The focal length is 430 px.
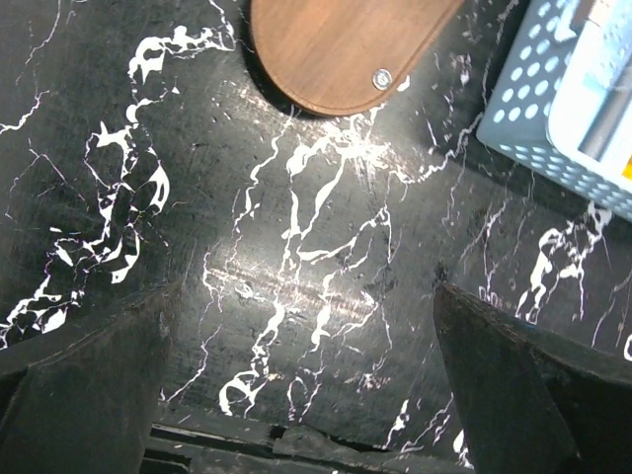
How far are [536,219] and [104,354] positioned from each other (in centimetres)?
33.1

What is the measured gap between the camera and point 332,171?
28.6cm

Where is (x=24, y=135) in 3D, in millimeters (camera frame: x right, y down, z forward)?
(-164, -57, 236)

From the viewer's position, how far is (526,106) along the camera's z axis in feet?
0.849

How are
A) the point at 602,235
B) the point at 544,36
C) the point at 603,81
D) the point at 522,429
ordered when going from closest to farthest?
the point at 522,429 < the point at 544,36 < the point at 603,81 < the point at 602,235

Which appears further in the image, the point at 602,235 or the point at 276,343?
the point at 602,235

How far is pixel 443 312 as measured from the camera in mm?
142

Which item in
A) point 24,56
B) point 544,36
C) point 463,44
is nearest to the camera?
point 24,56

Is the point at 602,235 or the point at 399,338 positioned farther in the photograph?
the point at 602,235

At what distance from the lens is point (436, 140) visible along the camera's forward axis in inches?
11.88

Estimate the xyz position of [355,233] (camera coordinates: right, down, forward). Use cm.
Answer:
(2.8, -0.2, 30.0)

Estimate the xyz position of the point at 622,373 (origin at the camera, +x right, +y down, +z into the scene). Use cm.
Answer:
(5.2, 2.3, 7.1)

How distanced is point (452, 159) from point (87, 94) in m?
0.239

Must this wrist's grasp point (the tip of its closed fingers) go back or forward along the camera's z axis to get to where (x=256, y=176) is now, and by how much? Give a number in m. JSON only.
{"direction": "forward", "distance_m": 0.125}

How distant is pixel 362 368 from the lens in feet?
1.058

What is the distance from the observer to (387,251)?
30.8 centimetres

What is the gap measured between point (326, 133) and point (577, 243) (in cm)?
23.3

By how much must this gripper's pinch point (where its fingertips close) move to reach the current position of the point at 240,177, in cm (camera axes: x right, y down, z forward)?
(-4.4, -5.7, 12.2)

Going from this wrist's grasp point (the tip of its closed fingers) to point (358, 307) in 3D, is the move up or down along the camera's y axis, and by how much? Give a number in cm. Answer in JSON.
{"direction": "down", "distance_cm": 3.2}

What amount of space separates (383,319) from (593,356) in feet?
0.782

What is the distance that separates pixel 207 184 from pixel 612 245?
338 millimetres

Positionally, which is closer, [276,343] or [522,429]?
[522,429]

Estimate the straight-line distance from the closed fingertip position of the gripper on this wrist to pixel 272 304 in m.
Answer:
0.150

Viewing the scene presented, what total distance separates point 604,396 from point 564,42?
0.247 metres

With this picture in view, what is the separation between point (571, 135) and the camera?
0.326 metres

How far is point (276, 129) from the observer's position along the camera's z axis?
0.271 meters

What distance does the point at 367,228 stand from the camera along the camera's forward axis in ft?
0.987
